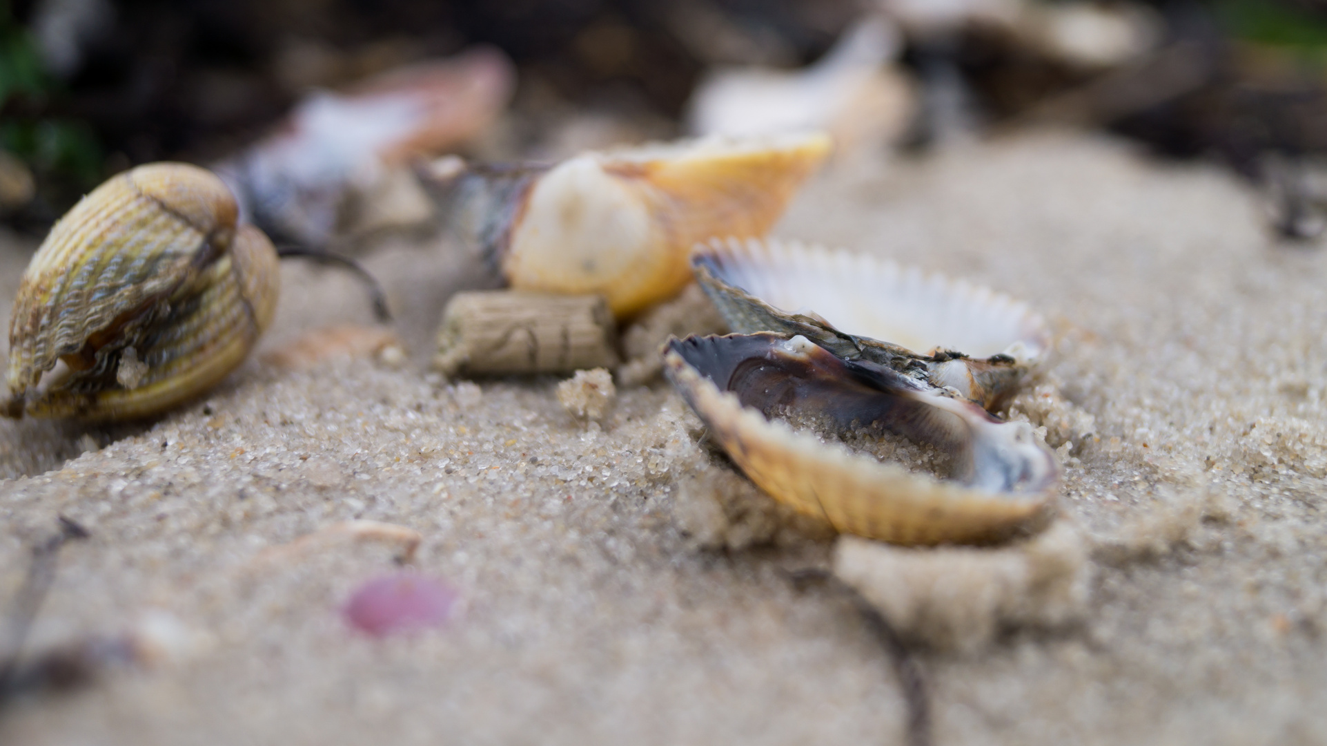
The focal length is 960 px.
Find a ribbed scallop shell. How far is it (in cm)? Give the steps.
Pixel: (853, 473)
Edges: (665, 369), (1050, 512)
Size in pixels = sqrt((1050 - 665)^2 + (512 - 369)^2) = 411 px
Physical size ≈ 3.1 cm
Distance from the camera = focal length * physical size / size in pixels = 960 * 3.1 / 411 = 7.2 cm
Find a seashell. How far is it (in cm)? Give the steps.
Pixel: (628, 213)
Edges: (464, 237), (824, 157)
Size in pixels = sqrt((824 - 464)^2 + (237 - 157)^2) = 369 px
Physical size ≈ 4.2 cm
Distance from the camera = focal length * physical size / size in pixels = 960 * 4.2 / 369 = 10.9 cm
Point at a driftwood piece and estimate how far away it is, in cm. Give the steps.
Pixel: (524, 333)
Edges: (438, 335), (616, 332)
Size in pixels = sqrt((616 - 438)^2 + (335 - 332)^2) = 178 px
Physical size ≈ 1.9 cm
Distance from the camera = focal length * physical size / size in pixels = 960 * 1.9 / 178 = 10.2 cm
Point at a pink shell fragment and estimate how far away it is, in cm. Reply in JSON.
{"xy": [399, 604], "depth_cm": 6.9}
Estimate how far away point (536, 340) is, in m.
0.104
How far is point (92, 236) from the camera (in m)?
0.090
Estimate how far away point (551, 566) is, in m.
0.075
